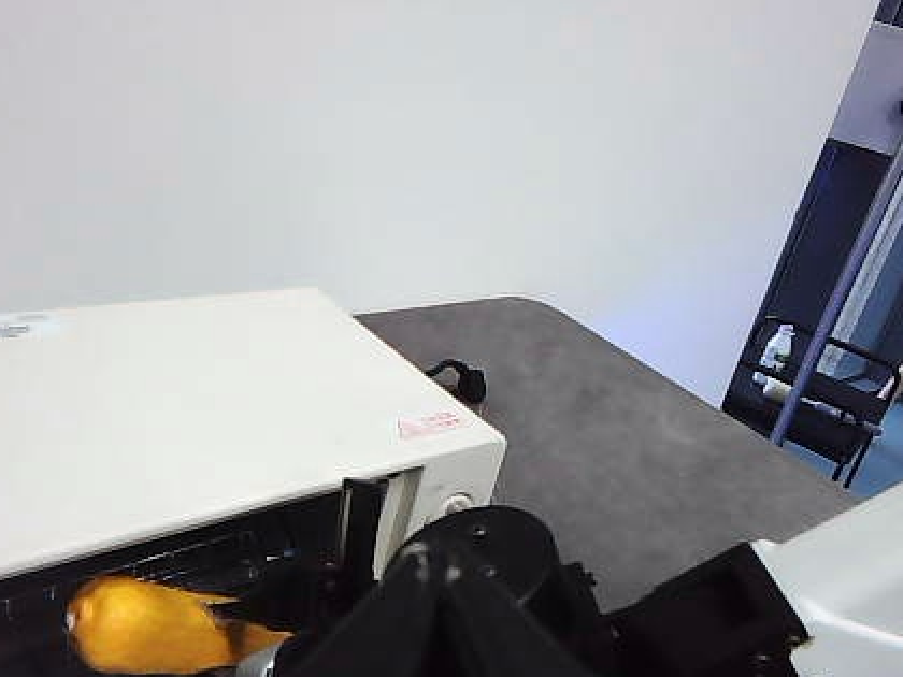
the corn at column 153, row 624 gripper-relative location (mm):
left: 122, down: 173 and forward: 248
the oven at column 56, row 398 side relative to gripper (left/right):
left
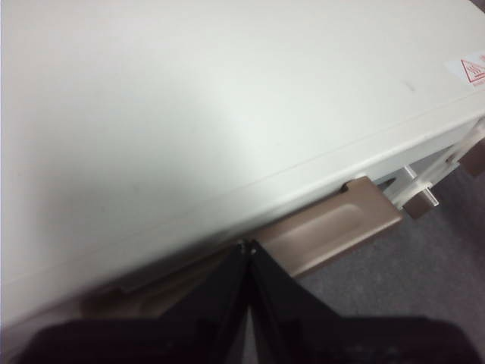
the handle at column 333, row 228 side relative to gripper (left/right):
right
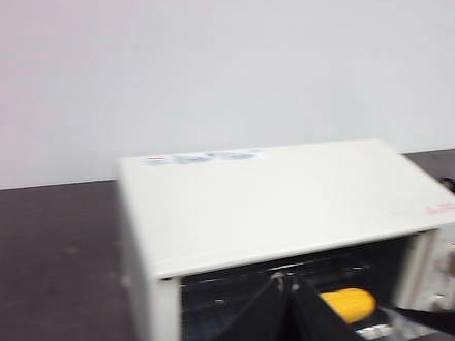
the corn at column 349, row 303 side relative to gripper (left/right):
right
